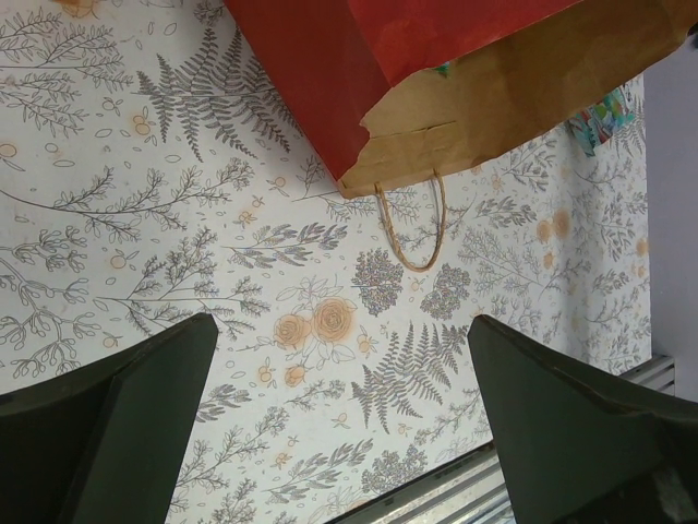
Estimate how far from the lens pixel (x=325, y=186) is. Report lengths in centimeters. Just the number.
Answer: 36.9
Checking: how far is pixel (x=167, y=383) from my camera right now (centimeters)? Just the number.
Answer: 11.0
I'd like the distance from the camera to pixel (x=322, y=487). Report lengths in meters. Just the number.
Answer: 0.376
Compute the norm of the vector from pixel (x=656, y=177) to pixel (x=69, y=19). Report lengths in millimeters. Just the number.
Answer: 832
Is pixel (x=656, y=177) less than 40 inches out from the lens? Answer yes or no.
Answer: yes
